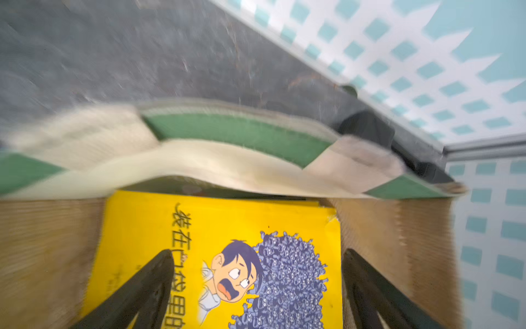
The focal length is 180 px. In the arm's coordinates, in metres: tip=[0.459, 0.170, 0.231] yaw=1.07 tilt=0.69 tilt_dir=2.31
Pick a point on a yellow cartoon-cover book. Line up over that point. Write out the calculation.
Yellow cartoon-cover book: pixel (159, 227)
Where the gripper would land: (238, 234)
Error right in the image ≈ -0.066 m
Error up in the image ≈ 0.007 m
Image right, in the arm's axes = (cos(yaw), sin(yaw)) = (cos(1.07), sin(1.07)) = (0.480, 0.877)
Image up, in the arm's axes = (-sin(yaw), cos(yaw)) = (-0.877, 0.480)
Move = error right × image right + error up × image up = -0.066 × (0.480, 0.877) + 0.007 × (-0.877, 0.480) = (-0.038, -0.055) m
Goal = tip + move = (0.459, 0.170) + (-0.038, -0.055) = (0.421, 0.115) m
Length of the move = √((-0.038)² + (-0.055)²) = 0.067 m
Lined up already (within 0.02 m)? 0.067 ≥ 0.02, so no
